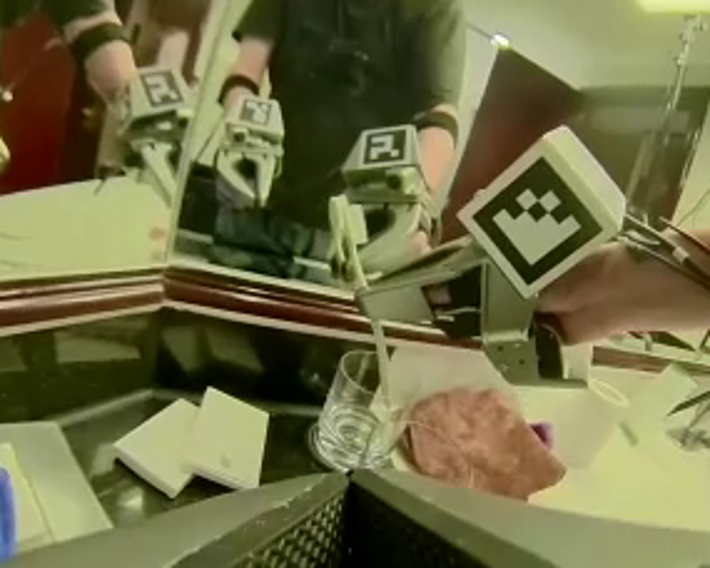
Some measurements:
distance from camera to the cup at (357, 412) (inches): 12.2
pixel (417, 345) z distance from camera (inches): 15.5
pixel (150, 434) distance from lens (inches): 10.4
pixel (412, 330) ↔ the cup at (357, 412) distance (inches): 4.5
